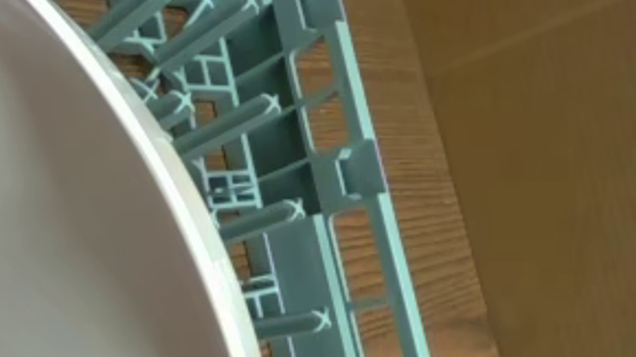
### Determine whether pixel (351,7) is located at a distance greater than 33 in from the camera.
nope

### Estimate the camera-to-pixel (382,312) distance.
around 19.5 in

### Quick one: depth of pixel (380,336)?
around 19.0 in

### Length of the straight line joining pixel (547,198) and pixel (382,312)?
around 6.0 in

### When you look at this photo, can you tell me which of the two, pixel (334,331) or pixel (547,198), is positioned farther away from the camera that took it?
pixel (547,198)

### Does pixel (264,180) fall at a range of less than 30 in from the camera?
yep

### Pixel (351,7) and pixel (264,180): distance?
around 8.1 in

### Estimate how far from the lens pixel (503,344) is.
around 22.3 in

